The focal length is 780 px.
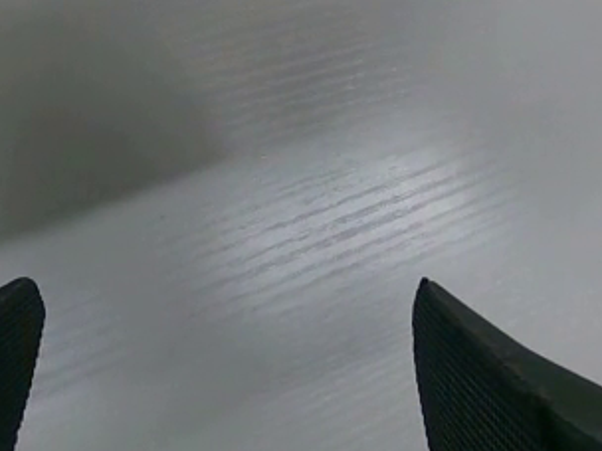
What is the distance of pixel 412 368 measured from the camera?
0.743 ft

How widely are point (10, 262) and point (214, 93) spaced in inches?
2.32

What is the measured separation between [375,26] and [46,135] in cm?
8.1

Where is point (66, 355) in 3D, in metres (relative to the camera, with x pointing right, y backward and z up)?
(-0.055, -0.181, -0.030)

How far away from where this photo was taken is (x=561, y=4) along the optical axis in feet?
0.685

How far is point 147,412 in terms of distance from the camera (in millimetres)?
194

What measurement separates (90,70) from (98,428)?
88mm

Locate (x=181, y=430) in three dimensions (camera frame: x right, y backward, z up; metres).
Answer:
(-0.031, -0.200, -0.053)

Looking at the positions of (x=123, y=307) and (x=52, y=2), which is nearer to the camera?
(x=52, y=2)

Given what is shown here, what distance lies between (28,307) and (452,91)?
0.392 feet

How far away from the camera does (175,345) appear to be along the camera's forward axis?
192 millimetres

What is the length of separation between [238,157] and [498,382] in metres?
0.100

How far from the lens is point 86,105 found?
165 mm

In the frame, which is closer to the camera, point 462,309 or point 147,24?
point 462,309

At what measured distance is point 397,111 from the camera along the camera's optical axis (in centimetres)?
19.8

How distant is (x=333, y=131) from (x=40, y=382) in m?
0.092

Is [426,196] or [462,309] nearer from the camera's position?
[462,309]

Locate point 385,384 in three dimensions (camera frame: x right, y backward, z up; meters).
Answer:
(0.024, -0.224, -0.045)

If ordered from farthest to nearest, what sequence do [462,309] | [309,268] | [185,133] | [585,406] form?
[309,268] > [185,133] > [462,309] > [585,406]

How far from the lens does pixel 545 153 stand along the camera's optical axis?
22.2 centimetres

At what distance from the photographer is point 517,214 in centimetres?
22.5

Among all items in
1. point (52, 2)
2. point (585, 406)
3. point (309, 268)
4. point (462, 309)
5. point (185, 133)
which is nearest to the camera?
point (585, 406)

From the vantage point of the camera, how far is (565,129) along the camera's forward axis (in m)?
0.223
